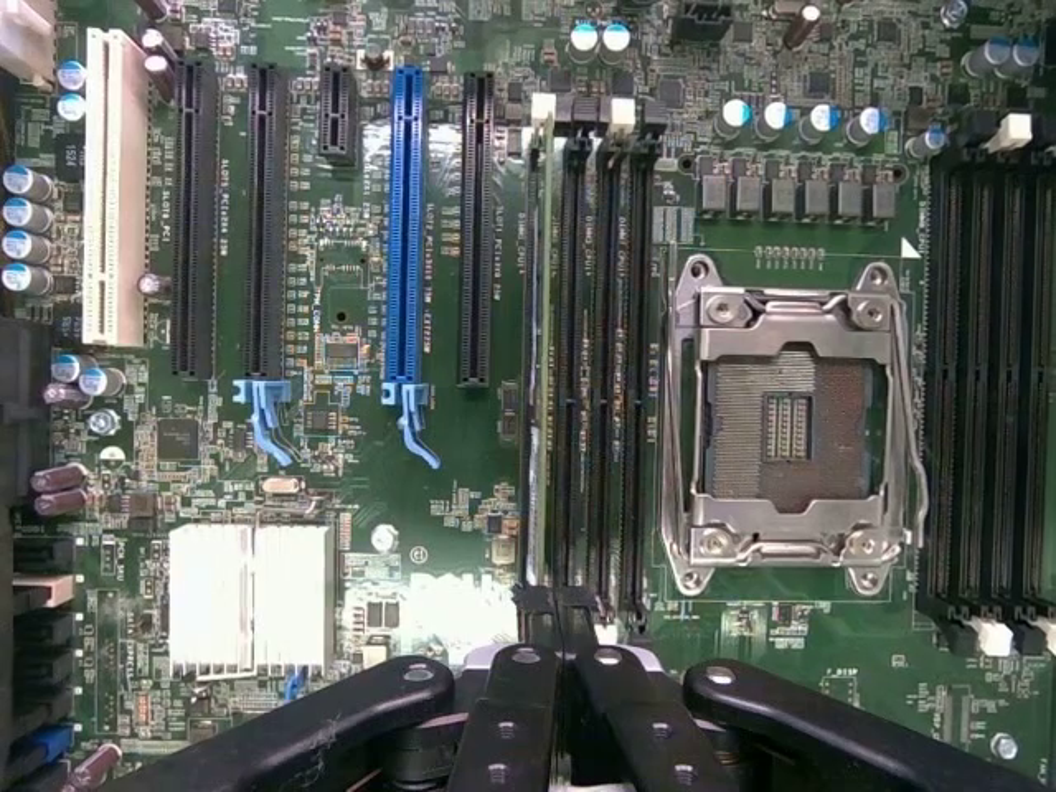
**The motherboard located at (x=434, y=306): which way does the heatsink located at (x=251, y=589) have to move to get there, right or left?**
right

**I need to know whether the heatsink is too wide for fingers that open to 2.3 cm. Is it? Return a boolean.**
true

**If the robot picked up the motherboard located at (x=434, y=306), which way would it have to carry it in the image to reach the heatsink, down or up?**
down

